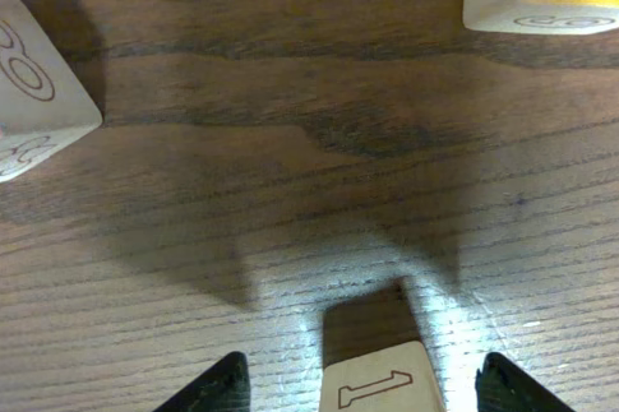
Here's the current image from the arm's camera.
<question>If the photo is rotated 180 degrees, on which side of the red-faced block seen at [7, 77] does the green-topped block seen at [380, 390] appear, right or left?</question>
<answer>left</answer>
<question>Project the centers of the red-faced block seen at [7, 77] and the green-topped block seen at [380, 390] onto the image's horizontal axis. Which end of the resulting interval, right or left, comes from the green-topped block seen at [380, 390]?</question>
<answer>right</answer>
